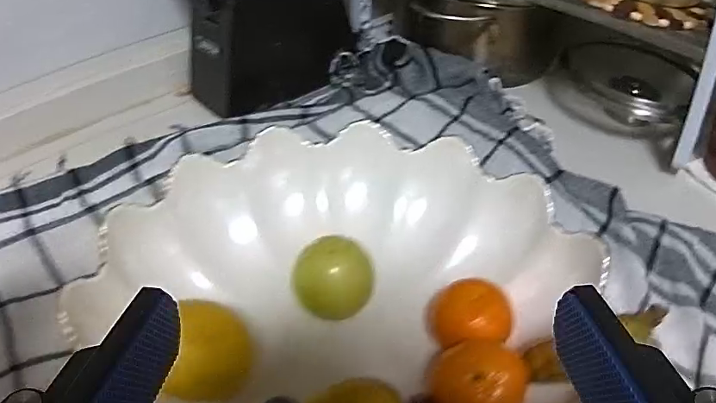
(1) After a horizontal flip of the image, would the lemon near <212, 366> sit on the right side of the green round fruit near <332, 276>?
(A) yes
(B) no
Solution: A
(2) Counting pixel rows from the top of the image, which of the lemon or the green round fruit near <332, 276> has the lower row index?
(A) the green round fruit
(B) the lemon
Solution: A
(3) If the green round fruit near <332, 276> tows the lemon behind it, which way is the pair heading in the image, right or left?
(A) right
(B) left
Solution: A
(4) Pulling the scalloped white bowl near <227, 234> to centre it in the picture: is the trailing edge its right or left side?
(A) left
(B) right
Solution: A
